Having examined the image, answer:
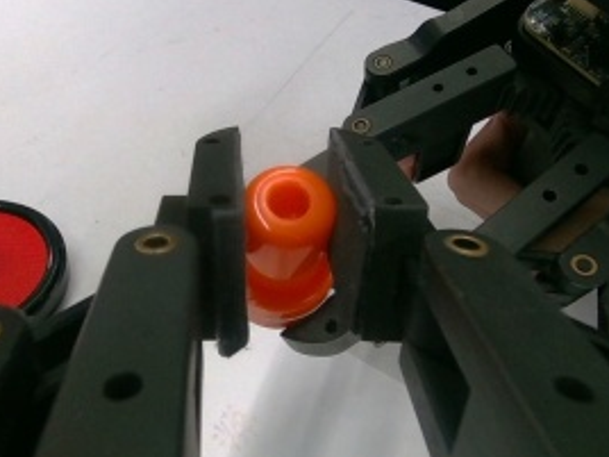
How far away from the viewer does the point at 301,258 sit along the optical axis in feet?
0.327

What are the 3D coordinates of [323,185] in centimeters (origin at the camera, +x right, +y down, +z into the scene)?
(0.4, -0.9, 10.3)

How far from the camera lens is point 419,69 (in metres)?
0.147

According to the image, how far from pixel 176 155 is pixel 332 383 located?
141 mm

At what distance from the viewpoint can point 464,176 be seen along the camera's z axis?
0.180 meters

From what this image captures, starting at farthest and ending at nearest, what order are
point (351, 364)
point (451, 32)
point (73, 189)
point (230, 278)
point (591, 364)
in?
point (73, 189) → point (351, 364) → point (451, 32) → point (230, 278) → point (591, 364)

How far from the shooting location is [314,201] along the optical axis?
10.0 cm

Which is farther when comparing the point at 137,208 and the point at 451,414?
the point at 137,208

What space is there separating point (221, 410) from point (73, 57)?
23.7 cm

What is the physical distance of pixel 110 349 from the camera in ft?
0.175

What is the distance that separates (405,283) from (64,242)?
17.1 centimetres

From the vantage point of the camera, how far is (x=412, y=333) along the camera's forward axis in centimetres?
8.3

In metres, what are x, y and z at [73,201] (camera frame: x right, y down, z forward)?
(-0.109, -0.013, 0.221)

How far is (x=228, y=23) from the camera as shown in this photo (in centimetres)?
35.7

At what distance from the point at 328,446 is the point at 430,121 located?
0.116 m

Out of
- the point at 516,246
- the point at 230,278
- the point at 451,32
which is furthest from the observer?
the point at 451,32

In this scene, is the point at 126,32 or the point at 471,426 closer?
the point at 471,426

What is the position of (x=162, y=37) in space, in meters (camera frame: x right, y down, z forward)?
(-0.098, -0.132, 0.329)

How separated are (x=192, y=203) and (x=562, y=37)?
0.109 m

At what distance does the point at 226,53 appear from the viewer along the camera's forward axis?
1.087 ft

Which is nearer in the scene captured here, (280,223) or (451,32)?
(280,223)

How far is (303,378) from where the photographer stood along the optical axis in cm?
19.2

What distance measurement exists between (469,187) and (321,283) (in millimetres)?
96
